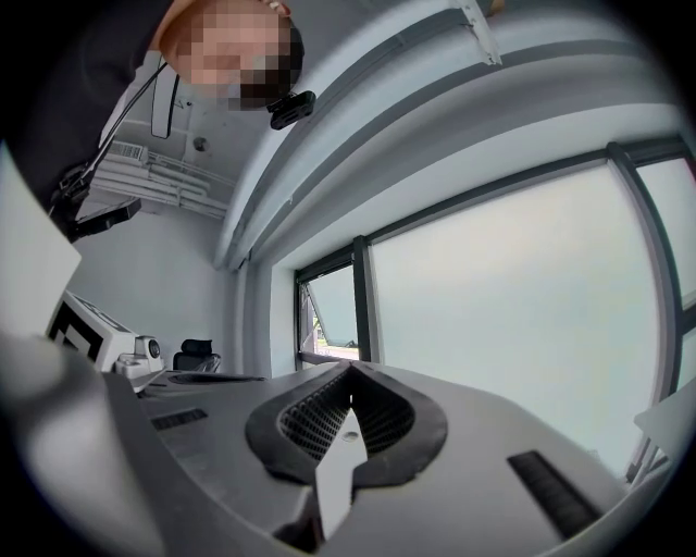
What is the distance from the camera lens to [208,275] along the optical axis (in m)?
1.882

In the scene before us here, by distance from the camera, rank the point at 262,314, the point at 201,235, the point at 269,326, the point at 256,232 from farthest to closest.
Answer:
the point at 201,235
the point at 262,314
the point at 269,326
the point at 256,232

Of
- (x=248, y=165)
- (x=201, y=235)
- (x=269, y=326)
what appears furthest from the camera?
(x=201, y=235)

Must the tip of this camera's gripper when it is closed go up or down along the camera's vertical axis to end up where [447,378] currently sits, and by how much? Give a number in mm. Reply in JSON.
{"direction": "down", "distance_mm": 450}

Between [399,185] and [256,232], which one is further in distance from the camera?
[256,232]

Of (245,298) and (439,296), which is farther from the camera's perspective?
(245,298)

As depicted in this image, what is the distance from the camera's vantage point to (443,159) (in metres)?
0.497

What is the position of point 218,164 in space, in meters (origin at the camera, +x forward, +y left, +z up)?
(1.644, 1.836, 1.581)

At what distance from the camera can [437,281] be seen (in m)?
0.805

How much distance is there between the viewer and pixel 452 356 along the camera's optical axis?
0.694 meters

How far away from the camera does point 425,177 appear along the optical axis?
59.9cm

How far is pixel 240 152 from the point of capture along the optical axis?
1572mm

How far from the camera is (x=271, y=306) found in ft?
4.750

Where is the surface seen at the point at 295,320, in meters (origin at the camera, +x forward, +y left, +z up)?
(1.580, 0.553, -0.420)

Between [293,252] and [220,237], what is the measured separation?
2.706 ft

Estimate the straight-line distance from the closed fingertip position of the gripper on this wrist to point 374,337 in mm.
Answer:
918

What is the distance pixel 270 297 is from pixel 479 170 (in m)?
1.738

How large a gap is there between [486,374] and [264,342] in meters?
1.746

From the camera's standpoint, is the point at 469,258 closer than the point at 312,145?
No

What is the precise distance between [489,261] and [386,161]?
683 millimetres

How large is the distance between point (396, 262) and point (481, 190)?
23.89 inches

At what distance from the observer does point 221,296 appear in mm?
1965

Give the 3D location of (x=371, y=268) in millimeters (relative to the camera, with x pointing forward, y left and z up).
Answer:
(1087, -140, 69)

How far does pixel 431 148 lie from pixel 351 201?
0.453 meters

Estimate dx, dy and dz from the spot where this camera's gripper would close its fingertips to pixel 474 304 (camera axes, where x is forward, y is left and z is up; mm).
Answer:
(557, -591, -67)

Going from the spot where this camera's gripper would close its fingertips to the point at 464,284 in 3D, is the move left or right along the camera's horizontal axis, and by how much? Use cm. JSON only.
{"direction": "right", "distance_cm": 56.3}

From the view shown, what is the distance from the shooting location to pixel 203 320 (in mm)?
1737
